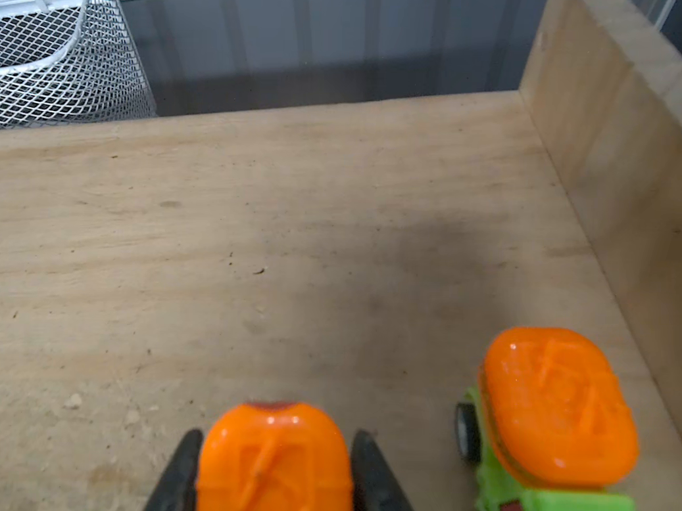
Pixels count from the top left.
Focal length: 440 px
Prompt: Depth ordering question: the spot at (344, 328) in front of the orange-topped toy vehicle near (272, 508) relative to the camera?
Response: no

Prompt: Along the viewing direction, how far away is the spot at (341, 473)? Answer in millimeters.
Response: 81

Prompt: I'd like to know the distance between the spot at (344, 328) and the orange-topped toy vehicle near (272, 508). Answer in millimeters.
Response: 75

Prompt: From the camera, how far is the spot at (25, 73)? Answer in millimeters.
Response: 209

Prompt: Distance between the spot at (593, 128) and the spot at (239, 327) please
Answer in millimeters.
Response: 132

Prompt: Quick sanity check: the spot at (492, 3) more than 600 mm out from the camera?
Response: no

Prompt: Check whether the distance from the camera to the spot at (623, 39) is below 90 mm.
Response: no

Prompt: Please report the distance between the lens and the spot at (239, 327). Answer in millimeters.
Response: 147

